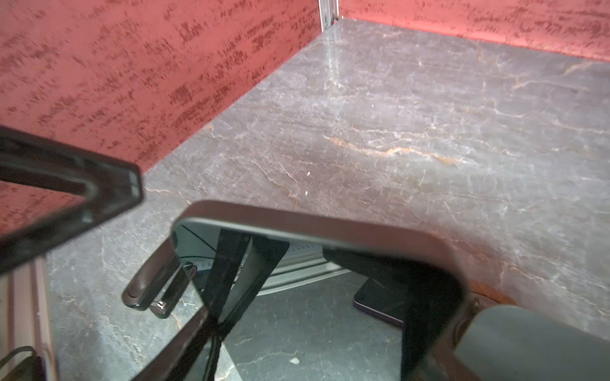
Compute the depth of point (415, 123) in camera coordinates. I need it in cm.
Its depth is about 30.1 centimeters.
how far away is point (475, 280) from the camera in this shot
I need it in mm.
I'd estimate 192 millimeters.
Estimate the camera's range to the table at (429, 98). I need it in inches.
12.6 inches from the camera.
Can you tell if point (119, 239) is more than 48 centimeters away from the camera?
No
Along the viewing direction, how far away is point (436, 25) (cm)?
I'd estimate 42.0 centimeters.
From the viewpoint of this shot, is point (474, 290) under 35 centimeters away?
Yes
